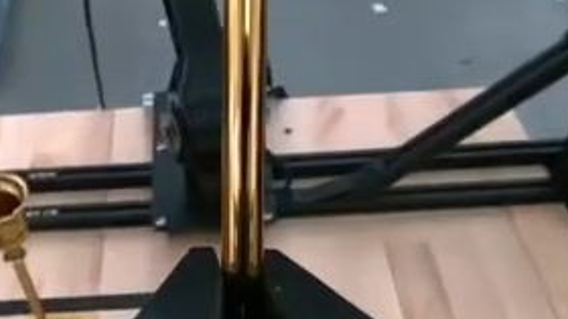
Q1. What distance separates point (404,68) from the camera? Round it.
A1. 93 inches

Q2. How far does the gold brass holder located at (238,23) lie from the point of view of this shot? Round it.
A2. 4 inches

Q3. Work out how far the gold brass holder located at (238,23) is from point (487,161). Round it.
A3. 28 inches

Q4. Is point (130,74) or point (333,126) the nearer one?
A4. point (333,126)

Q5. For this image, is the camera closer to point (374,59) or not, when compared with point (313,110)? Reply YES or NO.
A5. NO

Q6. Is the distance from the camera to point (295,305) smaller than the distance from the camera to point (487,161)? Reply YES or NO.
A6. YES

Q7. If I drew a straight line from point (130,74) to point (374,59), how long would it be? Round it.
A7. 34 inches

